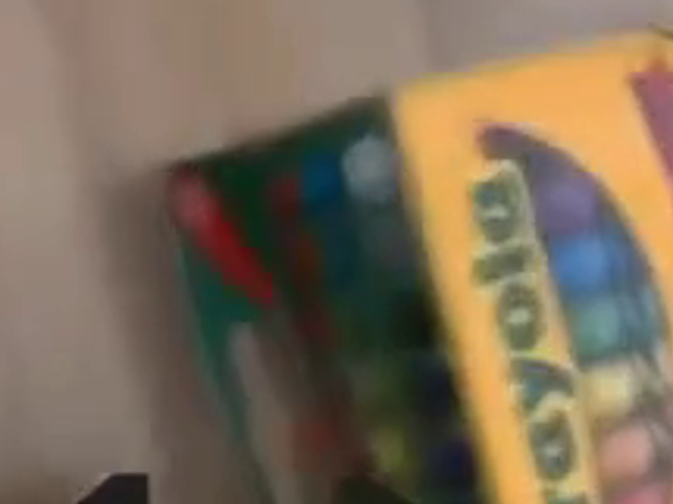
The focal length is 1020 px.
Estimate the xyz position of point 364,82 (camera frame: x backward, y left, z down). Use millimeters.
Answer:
(-141, -3, -22)

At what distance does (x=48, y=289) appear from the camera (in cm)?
10.8

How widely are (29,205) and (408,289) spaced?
0.042 meters

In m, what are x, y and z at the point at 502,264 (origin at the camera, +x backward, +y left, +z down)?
(-0.113, -0.017, 0.002)

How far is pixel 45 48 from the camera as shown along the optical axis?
11.2 centimetres

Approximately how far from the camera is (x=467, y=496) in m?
0.110

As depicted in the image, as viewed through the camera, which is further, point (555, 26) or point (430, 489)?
point (555, 26)

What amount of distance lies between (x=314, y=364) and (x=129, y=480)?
3.0 cm

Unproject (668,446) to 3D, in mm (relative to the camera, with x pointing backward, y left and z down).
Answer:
(-125, -38, 23)

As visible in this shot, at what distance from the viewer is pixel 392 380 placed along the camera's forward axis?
0.113 meters

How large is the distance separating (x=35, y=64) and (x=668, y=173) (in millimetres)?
76

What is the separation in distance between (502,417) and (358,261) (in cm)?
2.2

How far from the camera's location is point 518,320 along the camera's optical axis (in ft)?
0.371

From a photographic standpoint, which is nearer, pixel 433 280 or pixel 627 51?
pixel 433 280

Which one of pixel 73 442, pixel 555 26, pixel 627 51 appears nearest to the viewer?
pixel 73 442

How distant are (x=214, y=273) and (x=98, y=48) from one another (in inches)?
1.15

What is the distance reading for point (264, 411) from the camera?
0.403ft

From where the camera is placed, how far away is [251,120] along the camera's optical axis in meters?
0.128

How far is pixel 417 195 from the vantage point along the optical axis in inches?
4.20

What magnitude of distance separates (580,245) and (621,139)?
0.015 metres

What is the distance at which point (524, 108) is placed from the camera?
0.386 feet

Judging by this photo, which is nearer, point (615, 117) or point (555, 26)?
point (615, 117)

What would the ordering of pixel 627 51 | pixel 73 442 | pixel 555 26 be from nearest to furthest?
pixel 73 442 < pixel 627 51 < pixel 555 26
